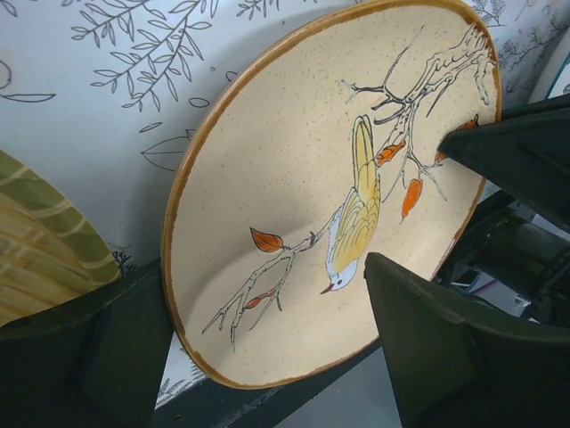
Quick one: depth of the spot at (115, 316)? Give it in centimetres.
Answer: ~8.6 centimetres
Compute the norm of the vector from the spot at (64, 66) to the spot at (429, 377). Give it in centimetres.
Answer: ~12.9 centimetres
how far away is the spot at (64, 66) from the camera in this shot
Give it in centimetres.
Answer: ~9.6 centimetres
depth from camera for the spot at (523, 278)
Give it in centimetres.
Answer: ~30.1 centimetres
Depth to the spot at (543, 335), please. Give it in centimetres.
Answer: ~6.1 centimetres
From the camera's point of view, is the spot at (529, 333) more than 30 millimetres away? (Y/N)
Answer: Y
